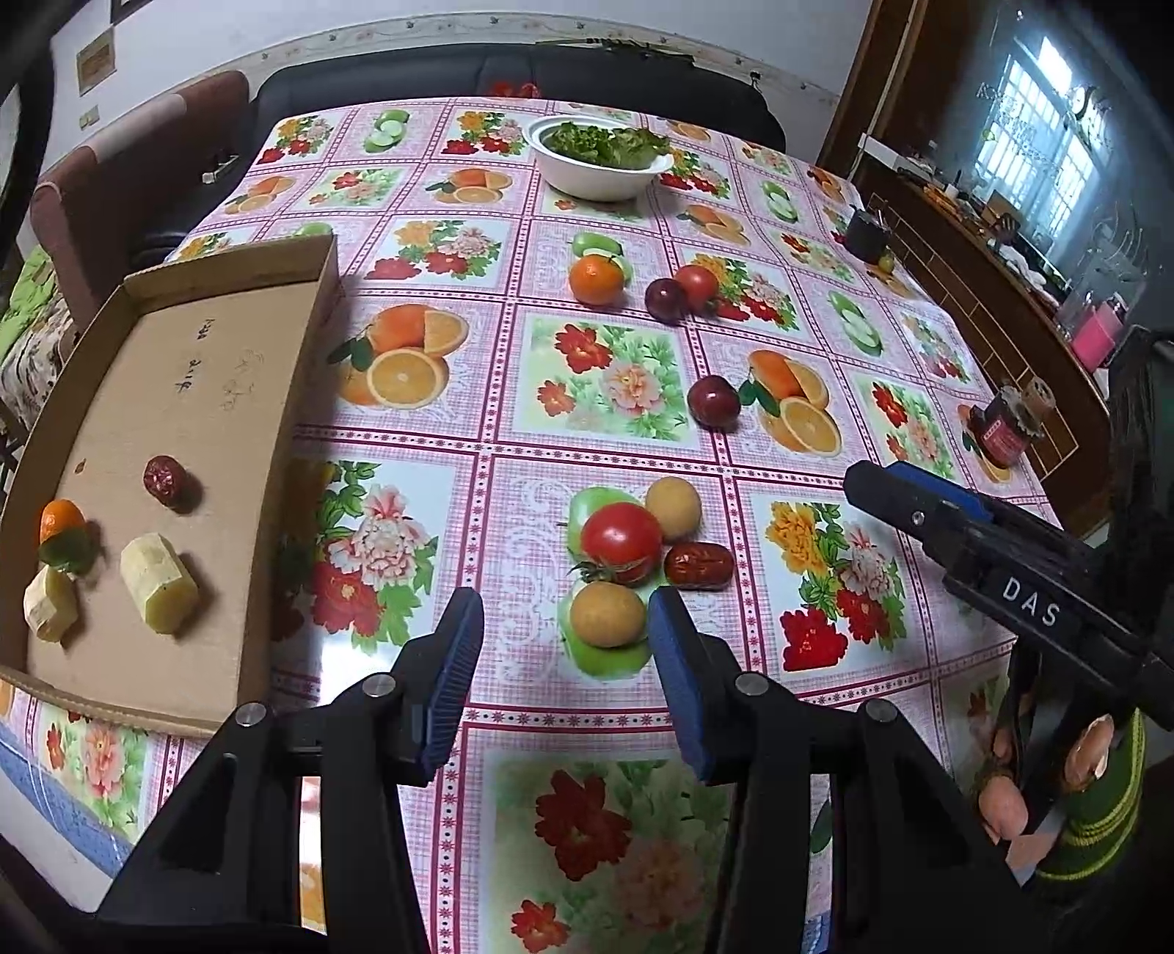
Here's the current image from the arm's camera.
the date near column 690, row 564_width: 20 mm
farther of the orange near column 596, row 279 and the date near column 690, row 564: The orange
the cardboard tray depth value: 209 mm
